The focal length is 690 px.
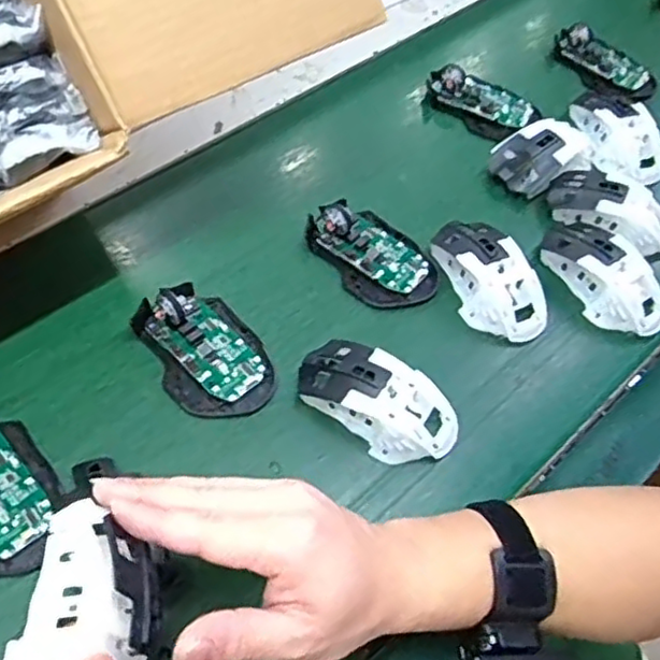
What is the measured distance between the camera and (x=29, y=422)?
0.462 metres

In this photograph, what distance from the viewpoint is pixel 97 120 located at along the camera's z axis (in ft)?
1.472

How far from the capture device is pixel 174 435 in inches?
18.51

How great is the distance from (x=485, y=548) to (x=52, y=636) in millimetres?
215

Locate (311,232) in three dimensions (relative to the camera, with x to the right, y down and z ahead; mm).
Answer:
(-15, -79, 568)

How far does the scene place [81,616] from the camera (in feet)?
0.954

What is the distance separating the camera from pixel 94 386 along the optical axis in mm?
486

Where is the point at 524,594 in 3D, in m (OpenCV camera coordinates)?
(0.101, 0.139, 0.361)

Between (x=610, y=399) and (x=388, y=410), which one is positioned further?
(x=610, y=399)

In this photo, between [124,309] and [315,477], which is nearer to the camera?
[315,477]

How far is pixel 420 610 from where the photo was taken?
0.349 m

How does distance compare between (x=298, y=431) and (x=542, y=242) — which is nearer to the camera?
(x=298, y=431)

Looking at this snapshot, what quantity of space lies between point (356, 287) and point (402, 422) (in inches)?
5.27

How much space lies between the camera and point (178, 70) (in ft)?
1.405

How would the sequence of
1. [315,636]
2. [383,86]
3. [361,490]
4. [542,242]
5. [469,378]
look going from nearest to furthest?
[315,636] → [361,490] → [469,378] → [542,242] → [383,86]

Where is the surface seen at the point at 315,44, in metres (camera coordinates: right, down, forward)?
(-0.009, -0.176, 0.431)

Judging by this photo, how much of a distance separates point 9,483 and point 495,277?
365mm

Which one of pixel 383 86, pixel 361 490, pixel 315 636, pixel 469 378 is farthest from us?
pixel 383 86

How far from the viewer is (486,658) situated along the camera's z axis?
0.355 metres

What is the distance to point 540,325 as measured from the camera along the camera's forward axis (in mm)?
532

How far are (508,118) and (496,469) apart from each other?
349 mm

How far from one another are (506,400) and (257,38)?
0.305 meters

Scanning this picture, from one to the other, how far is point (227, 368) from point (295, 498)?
179mm
